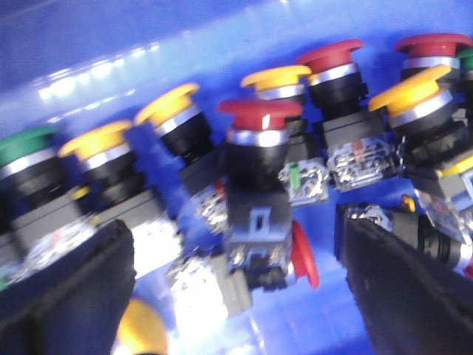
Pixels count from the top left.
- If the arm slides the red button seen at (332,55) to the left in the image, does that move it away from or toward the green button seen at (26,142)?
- toward
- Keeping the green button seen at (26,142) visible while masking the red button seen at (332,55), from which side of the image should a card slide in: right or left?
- right
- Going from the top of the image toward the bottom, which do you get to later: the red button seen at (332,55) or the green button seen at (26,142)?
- the green button
